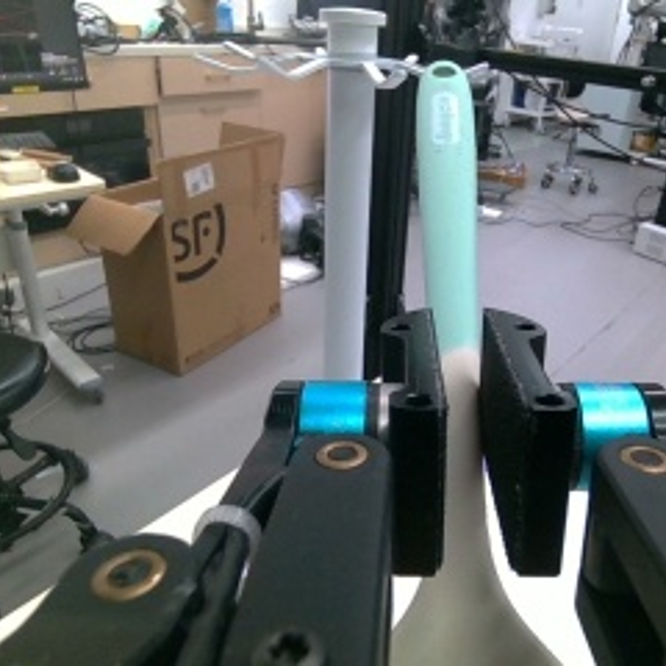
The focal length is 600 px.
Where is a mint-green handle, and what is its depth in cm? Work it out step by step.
Position in the image: (445, 140)
Endpoints: (421, 208), (476, 207)
Size in the image = sqrt((476 - 421)**2 + (208 - 207)**2) = 55 px
Real size ~ 1.1 cm
Distance from the camera = focal length * real size / size in the image = 600 * 1.1 / 55 = 12.0 cm
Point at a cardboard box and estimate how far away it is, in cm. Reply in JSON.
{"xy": [190, 256], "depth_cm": 176.4}
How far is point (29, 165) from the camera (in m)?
1.457
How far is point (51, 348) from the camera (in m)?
1.837
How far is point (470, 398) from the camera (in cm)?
10.4
